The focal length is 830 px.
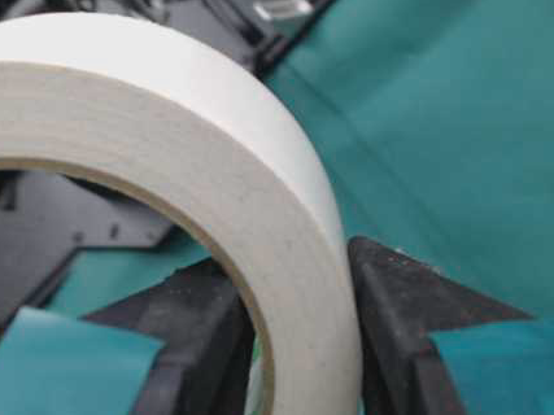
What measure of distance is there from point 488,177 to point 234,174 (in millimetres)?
395

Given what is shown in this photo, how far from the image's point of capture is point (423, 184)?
0.509m

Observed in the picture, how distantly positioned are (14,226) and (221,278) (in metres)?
0.648

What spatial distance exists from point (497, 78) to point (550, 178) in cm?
7.8

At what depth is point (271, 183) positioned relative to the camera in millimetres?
115

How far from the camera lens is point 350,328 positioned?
0.413 feet

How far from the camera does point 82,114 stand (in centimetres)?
11.1

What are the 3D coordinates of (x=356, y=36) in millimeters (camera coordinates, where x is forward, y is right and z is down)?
(570, 54, -117)

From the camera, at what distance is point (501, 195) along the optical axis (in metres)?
0.478

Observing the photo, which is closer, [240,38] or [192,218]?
[192,218]

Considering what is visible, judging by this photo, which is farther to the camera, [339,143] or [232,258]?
[339,143]

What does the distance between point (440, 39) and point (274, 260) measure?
450mm

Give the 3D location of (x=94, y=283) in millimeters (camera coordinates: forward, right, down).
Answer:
(634, -140, 58)

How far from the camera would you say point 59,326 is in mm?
89

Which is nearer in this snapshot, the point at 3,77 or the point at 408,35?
the point at 3,77

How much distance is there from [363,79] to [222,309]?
1.538 feet

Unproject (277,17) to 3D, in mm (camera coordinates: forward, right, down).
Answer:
(622, 0, -143)

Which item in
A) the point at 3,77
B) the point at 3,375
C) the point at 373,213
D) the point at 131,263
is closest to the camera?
the point at 3,375

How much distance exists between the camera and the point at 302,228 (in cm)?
11.8

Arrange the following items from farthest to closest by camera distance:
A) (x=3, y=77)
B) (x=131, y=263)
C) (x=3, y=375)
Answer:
1. (x=131, y=263)
2. (x=3, y=77)
3. (x=3, y=375)

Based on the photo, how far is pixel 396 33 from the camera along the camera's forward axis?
0.557m

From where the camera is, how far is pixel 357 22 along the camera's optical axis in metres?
0.571
